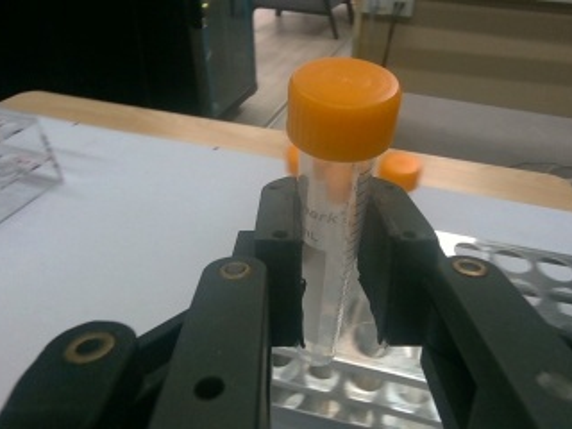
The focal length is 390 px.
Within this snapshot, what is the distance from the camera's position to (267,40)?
3.126 m

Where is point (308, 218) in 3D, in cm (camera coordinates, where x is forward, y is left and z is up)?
(8.8, -0.5, -0.1)

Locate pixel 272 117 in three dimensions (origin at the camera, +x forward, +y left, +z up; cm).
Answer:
(203.7, 6.9, 50.9)

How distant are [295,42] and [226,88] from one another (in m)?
1.544

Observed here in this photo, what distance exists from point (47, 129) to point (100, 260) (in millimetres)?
271

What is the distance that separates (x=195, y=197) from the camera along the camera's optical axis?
1.247ft

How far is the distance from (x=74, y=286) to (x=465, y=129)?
1999mm

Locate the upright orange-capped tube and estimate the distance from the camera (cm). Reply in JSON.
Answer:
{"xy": [335, 179], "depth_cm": 7.7}

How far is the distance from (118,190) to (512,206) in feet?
1.256

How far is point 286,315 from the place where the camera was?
0.082 m

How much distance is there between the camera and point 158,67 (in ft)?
4.717

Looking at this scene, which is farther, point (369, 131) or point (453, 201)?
point (453, 201)

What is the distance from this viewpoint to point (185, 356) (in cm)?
5.4

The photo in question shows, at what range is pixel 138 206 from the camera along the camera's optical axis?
14.54 inches

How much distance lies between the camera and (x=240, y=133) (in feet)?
1.720

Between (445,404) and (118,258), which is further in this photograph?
(118,258)

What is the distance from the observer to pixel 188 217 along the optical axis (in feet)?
1.170

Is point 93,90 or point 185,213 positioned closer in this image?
point 185,213
